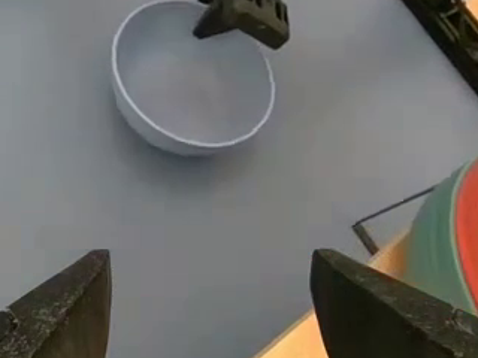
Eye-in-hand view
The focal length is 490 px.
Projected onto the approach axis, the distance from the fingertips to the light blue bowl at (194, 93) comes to 0.409 m.
